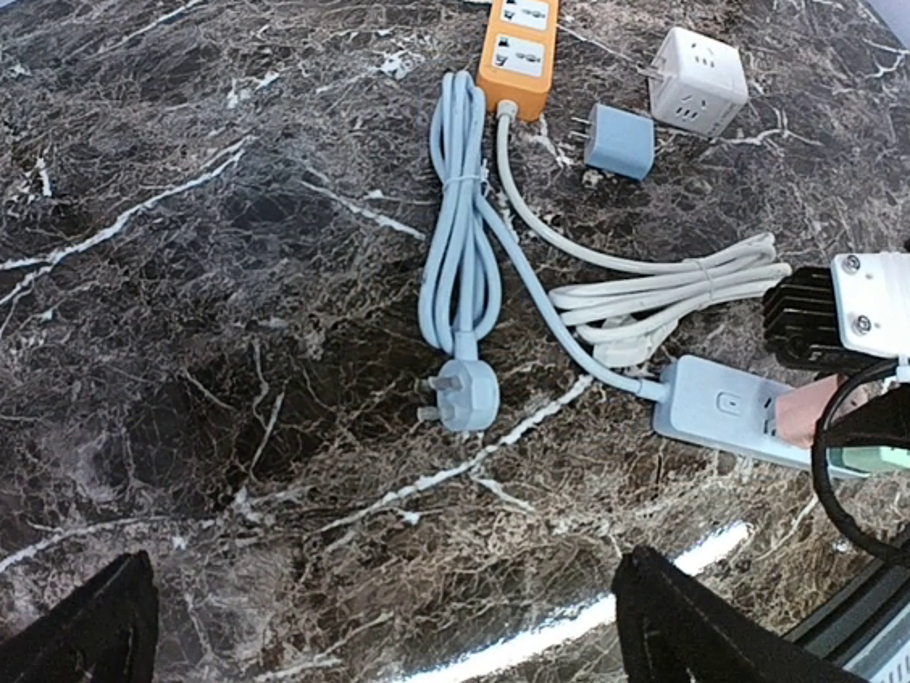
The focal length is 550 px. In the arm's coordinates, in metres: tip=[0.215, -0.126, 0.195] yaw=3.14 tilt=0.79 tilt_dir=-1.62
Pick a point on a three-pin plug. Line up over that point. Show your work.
Three-pin plug: at (465, 393)
Going straight down, the gripper lands at: (377, 535)
Gap right in the image ≈ 0.044 m
Gap up in the image ≈ 0.069 m
Image right, in the arm's axes = (cos(yaw), sin(yaw)) = (cos(3.14), sin(3.14)) = (-1.000, 0.002)
Image up, in the arm's axes = (-sin(yaw), cos(yaw)) = (-0.002, -1.000)
Move = gap right * image right + gap up * image up = 0.044 * (-1.000, 0.002) + 0.069 * (-0.002, -1.000) = (-0.044, -0.069) m
Target = tip + move = (0.215, -0.126) + (-0.044, -0.069) = (0.171, -0.195) m
Length of the move = sqrt((-0.044)^2 + (-0.069)^2) = 0.082 m
Lined up to begin with (within 0.02 m)? 0.082 >= 0.02, so no
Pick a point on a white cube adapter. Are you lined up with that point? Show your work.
White cube adapter: at (697, 75)
Going straight down, the gripper lands at: (377, 535)
Gap right in the image ≈ 0.220 m
Gap up in the image ≈ 0.266 m
Image right, in the arm's axes = (cos(yaw), sin(yaw)) = (cos(3.14), sin(3.14)) = (-1.000, 0.002)
Image up, in the arm's axes = (-sin(yaw), cos(yaw)) = (-0.002, -1.000)
Move = gap right * image right + gap up * image up = 0.220 * (-1.000, 0.002) + 0.266 * (-0.002, -1.000) = (-0.221, -0.266) m
Target = tip + move = (0.215, -0.126) + (-0.221, -0.266) = (-0.006, -0.392) m
Length of the move = sqrt((-0.221)^2 + (-0.266)^2) = 0.346 m
Lined up (within 0.02 m)? 0.346 >= 0.02, so no
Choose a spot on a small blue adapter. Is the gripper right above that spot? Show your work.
Small blue adapter: at (620, 144)
Going straight down, the gripper lands at: (377, 535)
Gap right in the image ≈ 0.159 m
Gap up in the image ≈ 0.223 m
Image right, in the arm's axes = (cos(yaw), sin(yaw)) = (cos(3.14), sin(3.14)) = (-1.000, 0.002)
Image up, in the arm's axes = (-sin(yaw), cos(yaw)) = (-0.002, -1.000)
Move = gap right * image right + gap up * image up = 0.159 * (-1.000, 0.002) + 0.223 * (-0.002, -1.000) = (-0.159, -0.223) m
Target = tip + move = (0.215, -0.126) + (-0.159, -0.223) = (0.056, -0.349) m
Length of the move = sqrt((-0.159)^2 + (-0.223)^2) = 0.274 m
Lined up (within 0.02 m)? 0.274 >= 0.02, so no
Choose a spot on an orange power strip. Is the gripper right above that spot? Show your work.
Orange power strip: at (520, 34)
Going straight down, the gripper lands at: (377, 535)
Gap right in the image ≈ 0.104 m
Gap up in the image ≈ 0.310 m
Image right, in the arm's axes = (cos(yaw), sin(yaw)) = (cos(3.14), sin(3.14)) = (-1.000, 0.002)
Image up, in the arm's axes = (-sin(yaw), cos(yaw)) = (-0.002, -1.000)
Move = gap right * image right + gap up * image up = 0.104 * (-1.000, 0.002) + 0.310 * (-0.002, -1.000) = (-0.105, -0.310) m
Target = tip + move = (0.215, -0.126) + (-0.105, -0.310) = (0.110, -0.436) m
Length of the move = sqrt((-0.105)^2 + (-0.310)^2) = 0.327 m
Lined up (within 0.02 m)? 0.327 >= 0.02, so no
